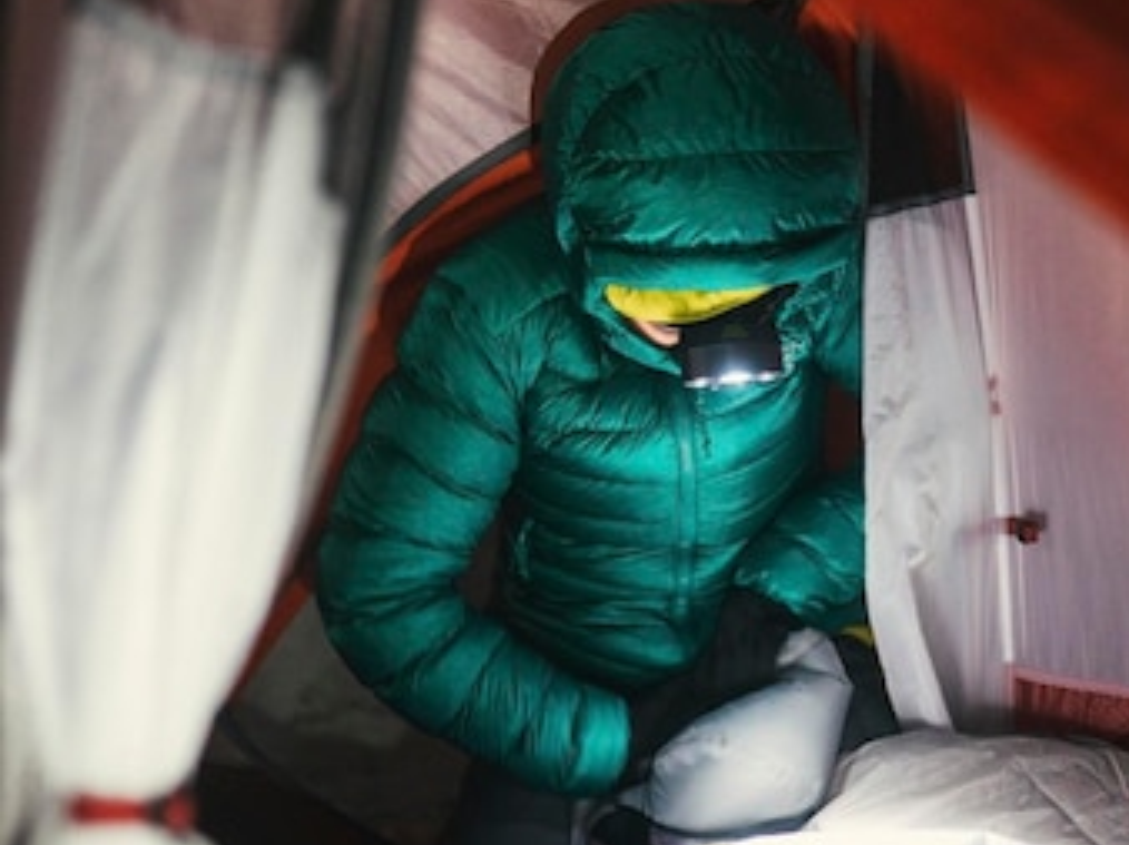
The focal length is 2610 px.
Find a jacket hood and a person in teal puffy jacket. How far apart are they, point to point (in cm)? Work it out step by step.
Jacket hood: at (699, 155), depth ≈ 230.9 cm
Person in teal puffy jacket: at (612, 435), depth ≈ 246.8 cm
Offset across the image ≈ 25.5 cm
Depth offset = 246.8 − 230.9 = 15.9 cm
Distance = √(offset across the image² + depth offset²) = √(25.5² + 15.9²) = 30.1 cm
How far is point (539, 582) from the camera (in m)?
2.567
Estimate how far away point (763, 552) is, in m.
2.612
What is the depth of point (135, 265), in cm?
166.7
